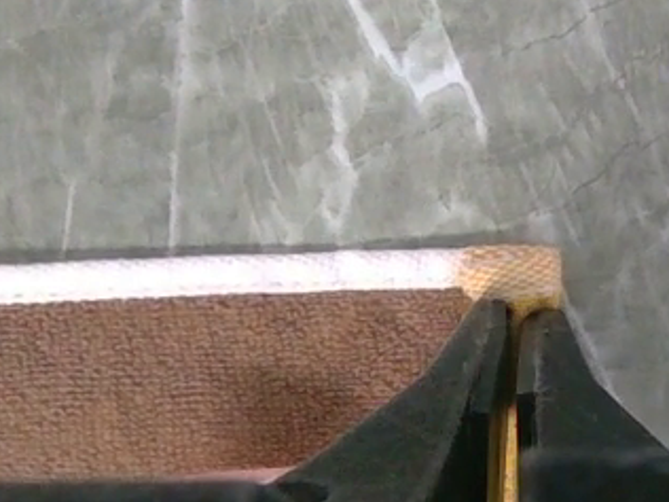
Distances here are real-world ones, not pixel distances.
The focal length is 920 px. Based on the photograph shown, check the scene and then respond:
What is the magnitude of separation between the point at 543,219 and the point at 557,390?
53 mm

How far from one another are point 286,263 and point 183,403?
0.105 ft

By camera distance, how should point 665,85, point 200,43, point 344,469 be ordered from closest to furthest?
point 344,469 → point 665,85 → point 200,43

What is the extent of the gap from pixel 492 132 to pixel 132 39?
0.06m

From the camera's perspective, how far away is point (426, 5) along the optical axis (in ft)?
0.48

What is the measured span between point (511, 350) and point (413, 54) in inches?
2.06

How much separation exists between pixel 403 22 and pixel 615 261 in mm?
52

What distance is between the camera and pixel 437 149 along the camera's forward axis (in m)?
0.15

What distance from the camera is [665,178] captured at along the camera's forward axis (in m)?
0.14

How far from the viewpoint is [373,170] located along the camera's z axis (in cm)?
15.4

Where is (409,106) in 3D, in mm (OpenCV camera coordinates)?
(12, -23, 150)

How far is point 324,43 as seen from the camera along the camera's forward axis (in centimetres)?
15.3

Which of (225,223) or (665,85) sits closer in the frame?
(665,85)

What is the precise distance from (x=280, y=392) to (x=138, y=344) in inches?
1.03

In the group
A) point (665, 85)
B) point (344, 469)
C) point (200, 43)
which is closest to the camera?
point (344, 469)

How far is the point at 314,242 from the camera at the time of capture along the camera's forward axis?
159 mm

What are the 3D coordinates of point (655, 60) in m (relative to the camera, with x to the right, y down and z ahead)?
(0.050, -0.030, 0.137)

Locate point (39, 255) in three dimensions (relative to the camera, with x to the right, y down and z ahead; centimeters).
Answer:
(-4.9, 0.0, 17.4)

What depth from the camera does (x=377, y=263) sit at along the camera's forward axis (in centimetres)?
15.7

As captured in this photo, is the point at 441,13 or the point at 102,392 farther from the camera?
the point at 102,392

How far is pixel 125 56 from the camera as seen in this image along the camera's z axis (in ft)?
0.53

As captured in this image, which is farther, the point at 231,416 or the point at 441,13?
the point at 231,416

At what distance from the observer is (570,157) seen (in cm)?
14.4
